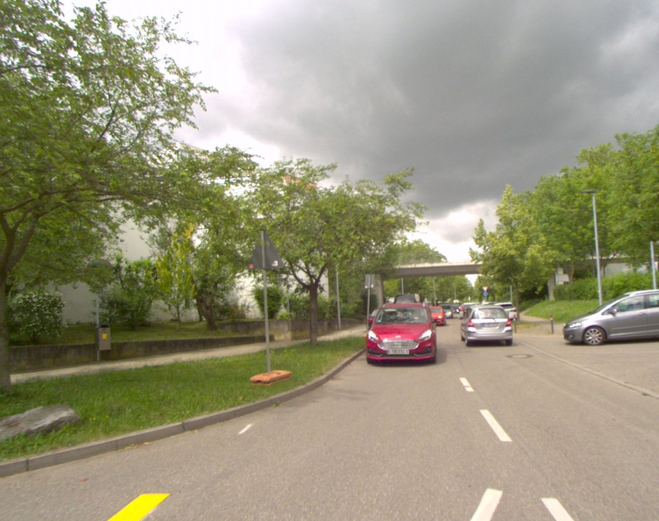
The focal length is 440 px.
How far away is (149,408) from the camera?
23.0ft

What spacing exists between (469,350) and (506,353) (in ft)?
4.03

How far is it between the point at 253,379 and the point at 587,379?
23.3ft

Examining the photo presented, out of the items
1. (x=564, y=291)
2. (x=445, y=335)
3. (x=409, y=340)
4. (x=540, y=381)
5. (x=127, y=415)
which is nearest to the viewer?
(x=127, y=415)

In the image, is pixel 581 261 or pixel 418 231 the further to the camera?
pixel 581 261

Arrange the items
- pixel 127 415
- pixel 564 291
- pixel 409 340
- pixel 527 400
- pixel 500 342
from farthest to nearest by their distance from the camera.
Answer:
pixel 564 291, pixel 500 342, pixel 409 340, pixel 527 400, pixel 127 415

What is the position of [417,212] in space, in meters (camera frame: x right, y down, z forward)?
(2.64, -1.39, 12.80)

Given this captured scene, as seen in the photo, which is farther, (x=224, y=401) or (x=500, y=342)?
(x=500, y=342)

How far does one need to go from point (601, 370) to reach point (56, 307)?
50.8 feet

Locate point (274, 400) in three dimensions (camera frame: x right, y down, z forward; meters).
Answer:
(-0.92, 2.42, 7.56)

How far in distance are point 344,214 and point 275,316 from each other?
11.4m

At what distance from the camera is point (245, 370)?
11.7 meters

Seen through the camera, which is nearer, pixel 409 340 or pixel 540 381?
pixel 540 381

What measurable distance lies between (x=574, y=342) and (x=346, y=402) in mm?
9437

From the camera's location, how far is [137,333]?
18683 mm

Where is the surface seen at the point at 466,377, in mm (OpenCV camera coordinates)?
(3285, 2763, 9845)

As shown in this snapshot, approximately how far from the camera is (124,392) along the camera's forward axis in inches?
363

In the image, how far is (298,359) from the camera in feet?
41.8

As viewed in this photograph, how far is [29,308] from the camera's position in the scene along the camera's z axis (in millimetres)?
13650

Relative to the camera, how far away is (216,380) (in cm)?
997

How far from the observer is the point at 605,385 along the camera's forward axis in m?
7.95

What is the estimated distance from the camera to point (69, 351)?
1416 centimetres

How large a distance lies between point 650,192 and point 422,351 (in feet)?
41.2
